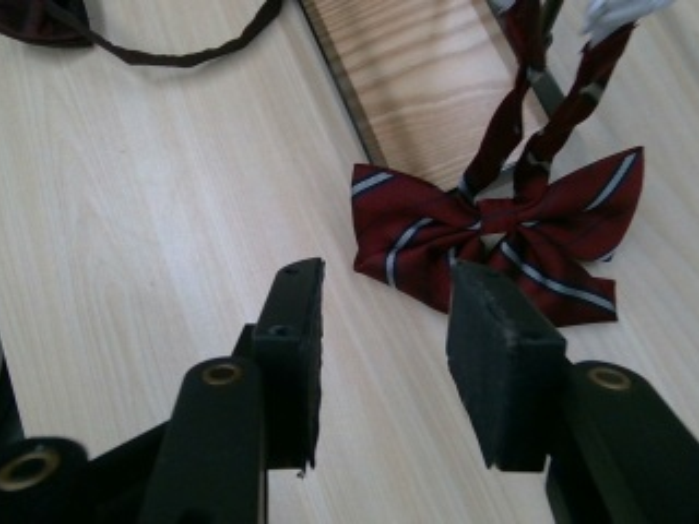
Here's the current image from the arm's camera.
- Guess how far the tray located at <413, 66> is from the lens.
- 257 mm.
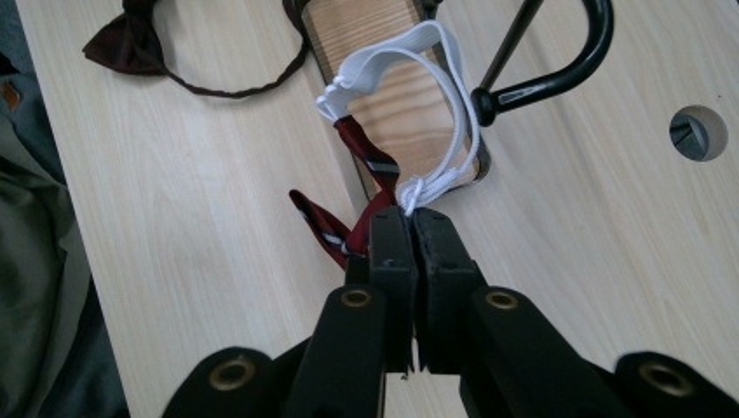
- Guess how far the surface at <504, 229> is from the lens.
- 311 mm.
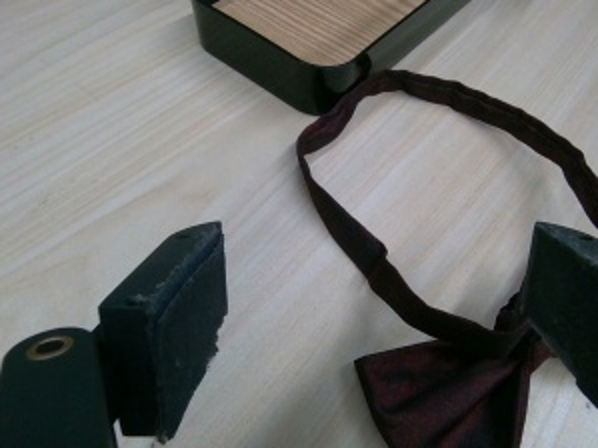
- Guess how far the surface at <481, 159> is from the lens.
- 208 mm.
